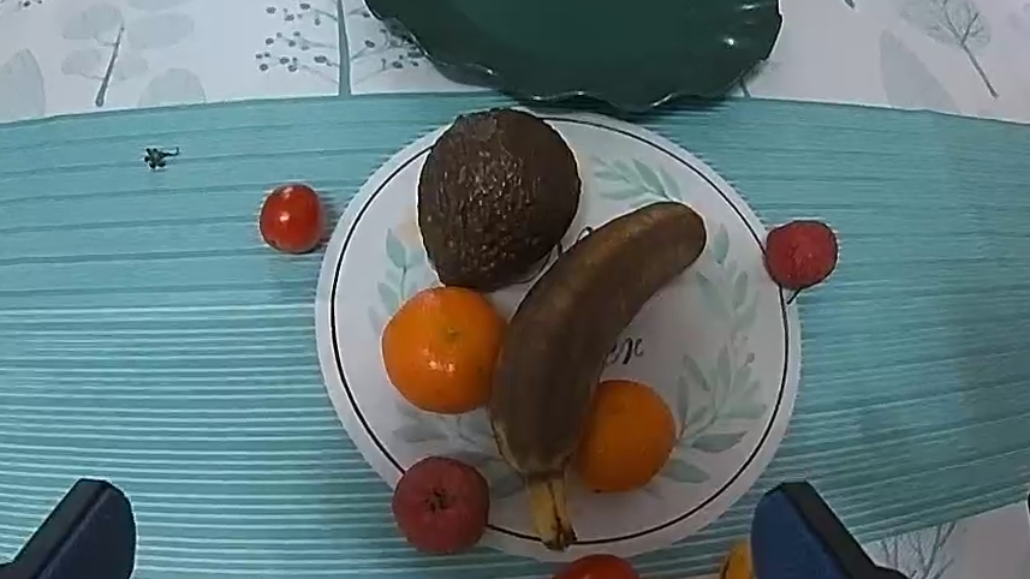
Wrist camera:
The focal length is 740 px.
### In the picture, is the white plate at (751,308) further left or further right than the avocado?
Right

### Suppose the fingers open to 10 centimeters. Is the avocado too wide to slip between them? Write 1 for yes and 0 for no.
0

### In the wrist camera image, which vertical direction is the avocado from the white plate at (751,308)? Reply with down or up.
Up

### As the image shows it, is the overripe banana left or right of the white plate at (751,308)?
Left

